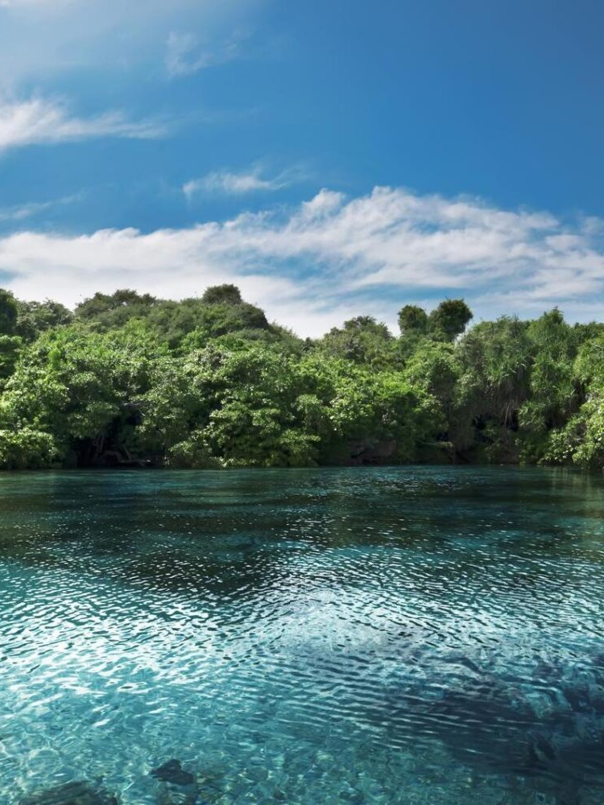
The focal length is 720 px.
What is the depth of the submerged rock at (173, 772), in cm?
552.0
